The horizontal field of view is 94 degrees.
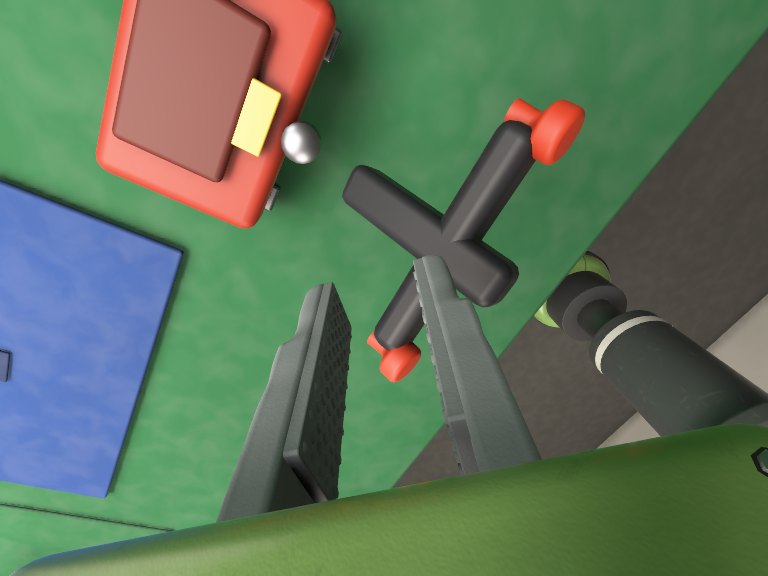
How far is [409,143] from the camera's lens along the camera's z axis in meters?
0.383

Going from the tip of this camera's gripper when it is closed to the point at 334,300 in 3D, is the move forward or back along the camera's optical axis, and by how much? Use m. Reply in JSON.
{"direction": "back", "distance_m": 0.022}

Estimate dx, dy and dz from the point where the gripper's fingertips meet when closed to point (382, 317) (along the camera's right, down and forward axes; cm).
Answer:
(0.1, 2.4, 9.4)

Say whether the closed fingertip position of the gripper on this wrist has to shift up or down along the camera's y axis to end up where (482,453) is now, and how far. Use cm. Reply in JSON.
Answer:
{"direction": "down", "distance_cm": 3.1}

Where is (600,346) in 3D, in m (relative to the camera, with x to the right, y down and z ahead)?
(0.309, 0.083, 0.514)

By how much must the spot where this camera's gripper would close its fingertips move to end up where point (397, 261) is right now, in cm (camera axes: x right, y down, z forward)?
(1.8, -2.9, 30.2)

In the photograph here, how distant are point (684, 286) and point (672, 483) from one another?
5.950ft

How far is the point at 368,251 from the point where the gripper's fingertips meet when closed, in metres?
0.295

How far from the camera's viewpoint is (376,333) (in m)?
0.242

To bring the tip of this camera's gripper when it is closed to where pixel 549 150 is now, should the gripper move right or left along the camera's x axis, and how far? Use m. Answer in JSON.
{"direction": "right", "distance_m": 0.084}

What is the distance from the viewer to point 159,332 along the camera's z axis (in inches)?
18.12

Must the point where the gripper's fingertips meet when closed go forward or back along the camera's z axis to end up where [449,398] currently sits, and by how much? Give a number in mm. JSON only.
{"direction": "back", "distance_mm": 75}

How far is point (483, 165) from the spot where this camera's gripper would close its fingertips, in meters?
0.096

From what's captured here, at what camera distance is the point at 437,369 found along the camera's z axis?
0.079m

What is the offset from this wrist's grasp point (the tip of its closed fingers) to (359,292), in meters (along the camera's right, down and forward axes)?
(-0.030, 0.010, 0.317)

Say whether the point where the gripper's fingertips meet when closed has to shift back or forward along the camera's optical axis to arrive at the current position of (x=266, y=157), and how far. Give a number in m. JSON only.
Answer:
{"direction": "forward", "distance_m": 0.146}

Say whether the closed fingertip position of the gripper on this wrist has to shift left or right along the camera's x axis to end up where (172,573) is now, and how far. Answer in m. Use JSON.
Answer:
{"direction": "left", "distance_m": 0.024}

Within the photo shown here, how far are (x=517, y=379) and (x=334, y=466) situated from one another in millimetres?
1647

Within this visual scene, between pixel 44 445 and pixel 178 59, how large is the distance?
22.83 inches

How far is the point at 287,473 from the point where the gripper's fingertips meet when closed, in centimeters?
8.7
